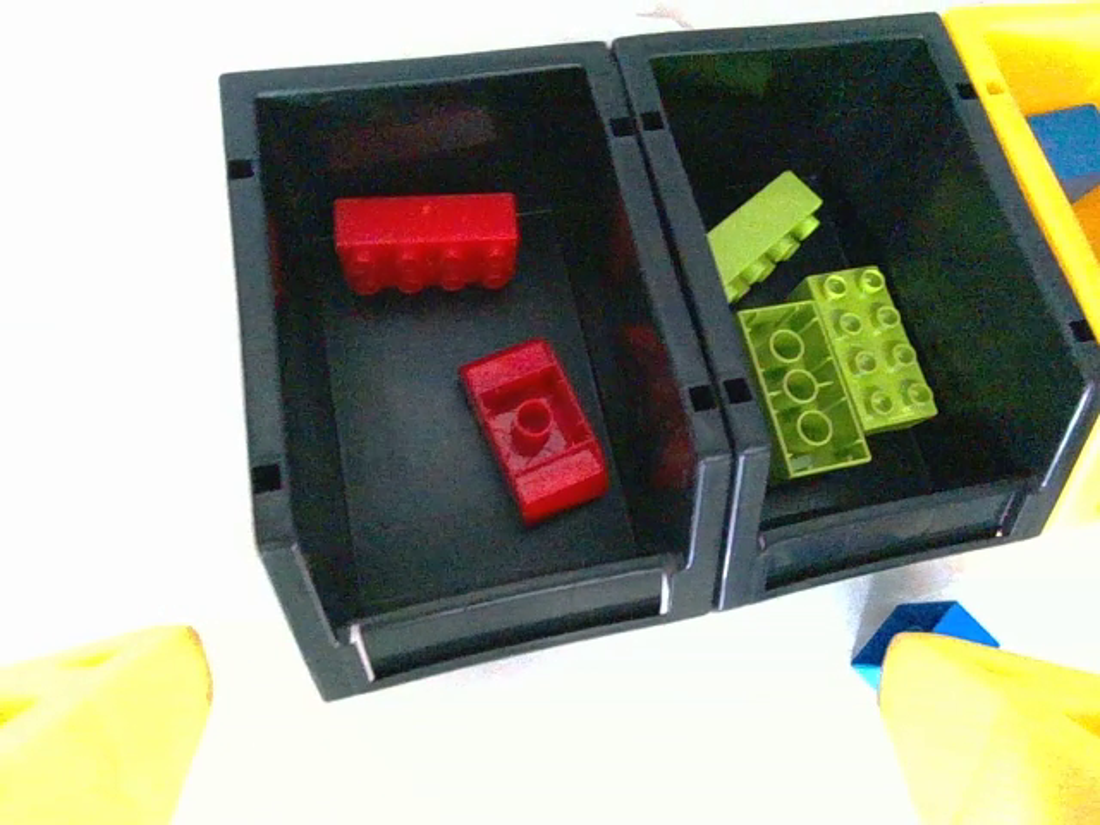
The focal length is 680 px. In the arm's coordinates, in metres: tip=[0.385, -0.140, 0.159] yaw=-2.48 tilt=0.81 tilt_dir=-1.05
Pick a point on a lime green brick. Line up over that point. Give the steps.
Lime green brick: at (877, 356)
Where the gripper would land: (488, 663)
Offset right in the picture ≈ 0.143 m
Offset up in the picture ≈ 0.109 m
Picture right, in the arm's axes = (cos(yaw), sin(yaw)) = (cos(-2.48), sin(-2.48)) = (-0.789, -0.614)
Picture up, in the arm's axes = (-sin(yaw), cos(yaw)) = (0.614, -0.789)
Move = offset right × picture right + offset up × picture up = 0.143 × (-0.789, -0.614) + 0.109 × (0.614, -0.789) = (-0.046, -0.174) m
Target = tip + move = (0.385, -0.140) + (-0.046, -0.174) = (0.339, -0.314) m
Length of the move = √((-0.046)² + (-0.174)²) = 0.180 m
Lined up to begin with (within 0.02 m)? 0.180 ≥ 0.02, so no
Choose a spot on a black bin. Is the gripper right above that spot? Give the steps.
Black bin: at (406, 566)
Where the gripper would land: (488, 663)
Offset right in the picture ≈ -0.027 m
Offset up in the picture ≈ 0.032 m
Picture right, in the arm's axes = (cos(yaw), sin(yaw)) = (cos(-2.48), sin(-2.48)) = (-0.789, -0.614)
Picture up, in the arm's axes = (-sin(yaw), cos(yaw)) = (0.614, -0.789)
Move = offset right × picture right + offset up × picture up = -0.027 × (-0.789, -0.614) + 0.032 × (0.614, -0.789) = (0.041, -0.009) m
Target = tip + move = (0.385, -0.140) + (0.041, -0.009) = (0.426, -0.149) m
Length of the move = √(0.041² + (-0.009)²) = 0.042 m
Lined up (within 0.02 m)? 0.042 ≥ 0.02, so no
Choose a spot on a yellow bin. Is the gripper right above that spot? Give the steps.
Yellow bin: at (1028, 55)
Where the gripper would land: (488, 663)
Offset right in the picture ≈ 0.191 m
Offset up in the picture ≈ 0.213 m
Picture right, in the arm's axes = (cos(yaw), sin(yaw)) = (cos(-2.48), sin(-2.48)) = (-0.789, -0.614)
Picture up, in the arm's axes = (-sin(yaw), cos(yaw)) = (0.614, -0.789)
Move = offset right × picture right + offset up × picture up = 0.191 × (-0.789, -0.614) + 0.213 × (0.614, -0.789) = (-0.020, -0.285) m
Target = tip + move = (0.385, -0.140) + (-0.020, -0.285) = (0.365, -0.425) m
Length of the move = √((-0.020)² + (-0.285)²) = 0.286 m
Lined up (within 0.02 m)? 0.286 ≥ 0.02, so no
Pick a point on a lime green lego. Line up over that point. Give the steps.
Lime green lego: at (815, 428)
Where the gripper would land: (488, 663)
Offset right in the picture ≈ 0.117 m
Offset up in the picture ≈ 0.081 m
Picture right, in the arm's axes = (cos(yaw), sin(yaw)) = (cos(-2.48), sin(-2.48)) = (-0.789, -0.614)
Picture up, in the arm's axes = (-sin(yaw), cos(yaw)) = (0.614, -0.789)
Move = offset right × picture right + offset up × picture up = 0.117 × (-0.789, -0.614) + 0.081 × (0.614, -0.789) = (-0.043, -0.136) m
Target = tip + move = (0.385, -0.140) + (-0.043, -0.136) = (0.342, -0.276) m
Length of the move = √((-0.043)² + (-0.136)²) = 0.143 m
Lined up to begin with (within 0.02 m)? 0.143 ≥ 0.02, so no
